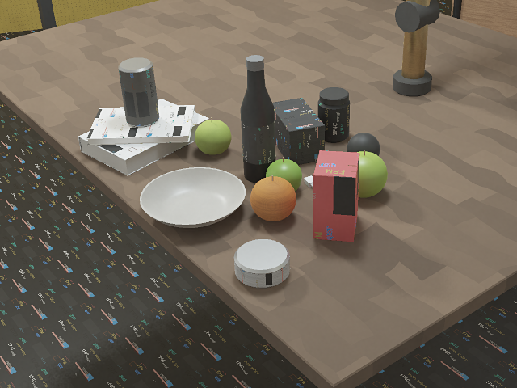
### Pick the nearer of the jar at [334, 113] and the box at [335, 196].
The box

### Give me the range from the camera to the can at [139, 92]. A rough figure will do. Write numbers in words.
One hundred forty-four centimetres

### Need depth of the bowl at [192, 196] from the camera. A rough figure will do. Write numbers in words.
One hundred thirty-five centimetres

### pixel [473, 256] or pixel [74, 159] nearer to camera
Pixel [473, 256]

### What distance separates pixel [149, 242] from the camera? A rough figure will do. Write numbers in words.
Two hundred seventy-five centimetres

